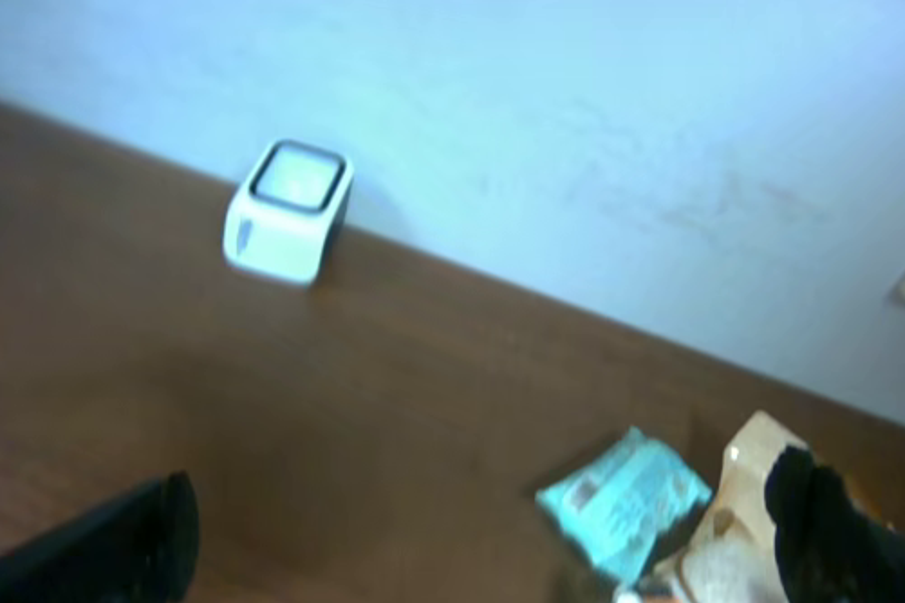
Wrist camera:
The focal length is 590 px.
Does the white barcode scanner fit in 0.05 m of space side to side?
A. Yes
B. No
B

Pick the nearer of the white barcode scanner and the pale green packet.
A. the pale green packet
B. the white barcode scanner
A

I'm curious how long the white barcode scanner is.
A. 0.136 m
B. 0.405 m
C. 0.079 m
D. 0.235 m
A

